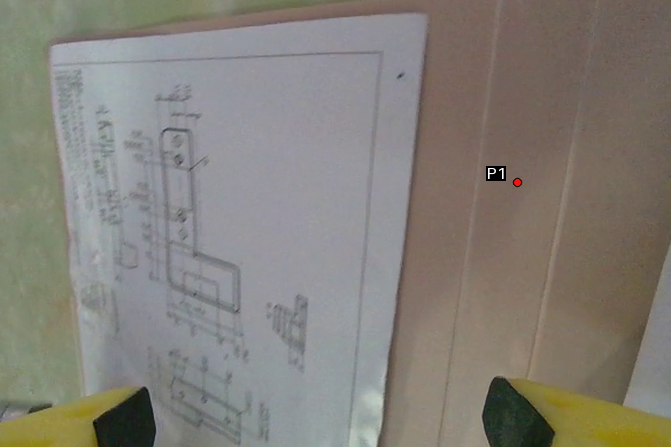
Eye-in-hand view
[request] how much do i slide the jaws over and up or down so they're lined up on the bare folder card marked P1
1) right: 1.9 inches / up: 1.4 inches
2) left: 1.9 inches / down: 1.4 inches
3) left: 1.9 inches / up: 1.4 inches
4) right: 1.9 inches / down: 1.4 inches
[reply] 1
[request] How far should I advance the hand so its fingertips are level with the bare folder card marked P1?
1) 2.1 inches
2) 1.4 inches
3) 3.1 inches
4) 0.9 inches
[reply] 2
